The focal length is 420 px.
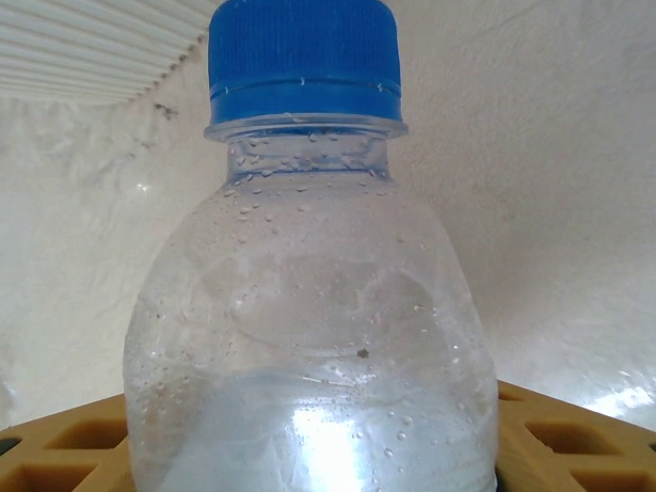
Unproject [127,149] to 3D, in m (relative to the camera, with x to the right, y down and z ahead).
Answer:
(-0.083, -0.040, 0.173)

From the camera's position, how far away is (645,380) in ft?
0.385

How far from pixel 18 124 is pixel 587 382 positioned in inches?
9.95

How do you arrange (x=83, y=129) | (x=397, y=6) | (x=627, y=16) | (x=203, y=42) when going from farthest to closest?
(x=83, y=129) → (x=203, y=42) → (x=397, y=6) → (x=627, y=16)

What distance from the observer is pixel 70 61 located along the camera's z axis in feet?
0.419

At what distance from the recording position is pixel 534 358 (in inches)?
5.01

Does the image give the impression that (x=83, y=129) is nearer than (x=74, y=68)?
No

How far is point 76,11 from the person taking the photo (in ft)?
0.366

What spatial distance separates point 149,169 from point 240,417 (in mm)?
145

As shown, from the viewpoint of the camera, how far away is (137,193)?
17.5 cm

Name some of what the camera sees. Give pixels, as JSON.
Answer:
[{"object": "clear bottle", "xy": [312, 342]}]

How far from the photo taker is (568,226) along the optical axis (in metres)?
0.119

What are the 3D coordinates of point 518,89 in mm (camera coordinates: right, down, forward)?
(54, -44, 118)

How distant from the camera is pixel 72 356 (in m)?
0.206

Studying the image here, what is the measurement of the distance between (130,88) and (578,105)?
0.496 ft

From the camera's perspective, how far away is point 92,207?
18.6 cm

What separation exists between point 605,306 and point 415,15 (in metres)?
0.101

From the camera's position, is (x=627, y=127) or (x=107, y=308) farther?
(x=107, y=308)
